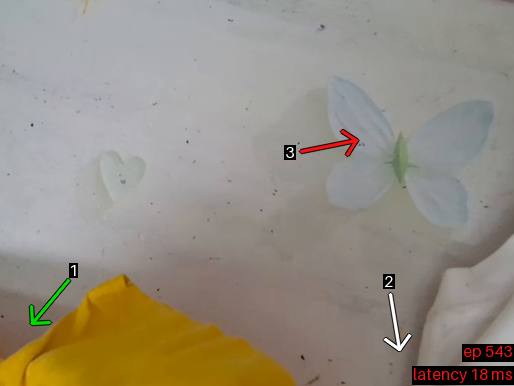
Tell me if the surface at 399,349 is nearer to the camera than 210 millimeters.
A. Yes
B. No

B.

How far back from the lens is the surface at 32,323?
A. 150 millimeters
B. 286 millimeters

B.

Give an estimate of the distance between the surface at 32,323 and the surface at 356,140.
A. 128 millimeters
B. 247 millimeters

B.

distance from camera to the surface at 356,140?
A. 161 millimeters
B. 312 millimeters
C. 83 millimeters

B.

